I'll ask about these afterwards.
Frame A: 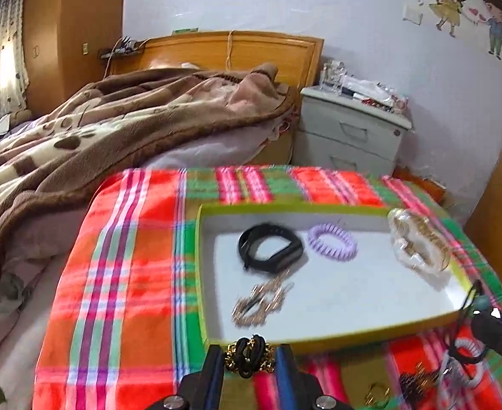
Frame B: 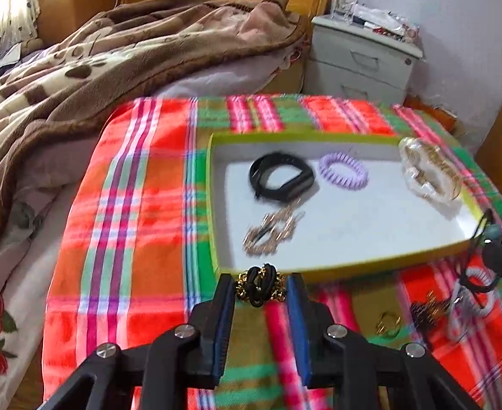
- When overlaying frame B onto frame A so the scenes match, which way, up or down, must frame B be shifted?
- down
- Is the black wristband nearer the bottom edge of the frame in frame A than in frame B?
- yes
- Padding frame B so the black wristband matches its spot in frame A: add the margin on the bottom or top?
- top
